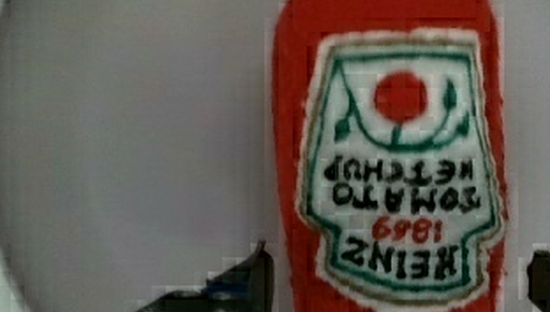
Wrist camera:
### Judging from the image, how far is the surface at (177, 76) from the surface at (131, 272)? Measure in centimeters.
7.1 centimeters.

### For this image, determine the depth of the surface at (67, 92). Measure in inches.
7.5 inches.

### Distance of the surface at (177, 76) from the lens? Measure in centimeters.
19.2 centimeters.

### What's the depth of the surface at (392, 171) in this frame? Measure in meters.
0.148 meters.

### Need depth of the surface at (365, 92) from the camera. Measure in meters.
0.147 meters.

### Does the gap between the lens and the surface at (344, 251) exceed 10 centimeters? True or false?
True.

